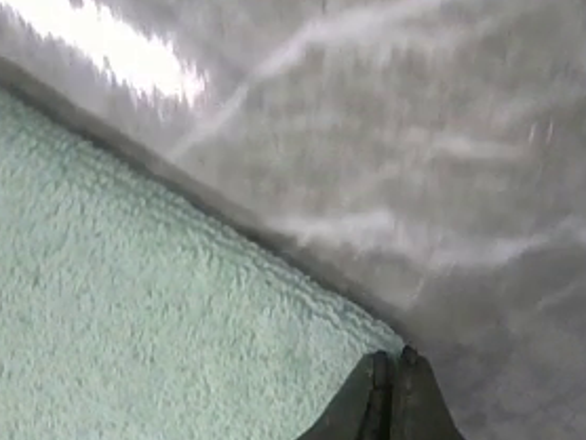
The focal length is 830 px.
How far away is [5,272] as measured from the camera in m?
0.156

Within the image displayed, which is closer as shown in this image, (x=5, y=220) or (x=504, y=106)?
(x=504, y=106)

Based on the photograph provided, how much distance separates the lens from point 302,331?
0.150 meters

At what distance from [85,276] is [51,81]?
34 mm

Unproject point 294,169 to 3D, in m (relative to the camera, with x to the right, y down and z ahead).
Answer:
(0.001, -0.008, 0.142)

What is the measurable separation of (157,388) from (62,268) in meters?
0.028

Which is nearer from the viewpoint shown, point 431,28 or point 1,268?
point 431,28

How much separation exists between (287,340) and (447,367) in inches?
1.18

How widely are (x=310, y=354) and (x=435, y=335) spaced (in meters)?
0.023

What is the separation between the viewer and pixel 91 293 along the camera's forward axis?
0.154m

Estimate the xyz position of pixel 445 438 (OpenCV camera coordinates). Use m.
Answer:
(0.018, 0.027, 0.098)

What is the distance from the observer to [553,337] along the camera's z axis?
14.5cm

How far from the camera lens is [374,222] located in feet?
0.469

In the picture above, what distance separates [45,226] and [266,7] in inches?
2.15

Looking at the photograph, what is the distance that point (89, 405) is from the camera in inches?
6.45

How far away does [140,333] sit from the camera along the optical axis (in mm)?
156

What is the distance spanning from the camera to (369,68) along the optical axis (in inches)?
5.24

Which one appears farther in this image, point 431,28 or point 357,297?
point 357,297

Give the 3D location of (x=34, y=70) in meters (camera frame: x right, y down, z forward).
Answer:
(-0.041, -0.024, 0.144)

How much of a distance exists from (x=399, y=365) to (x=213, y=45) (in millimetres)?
59

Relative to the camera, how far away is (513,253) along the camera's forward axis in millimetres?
140
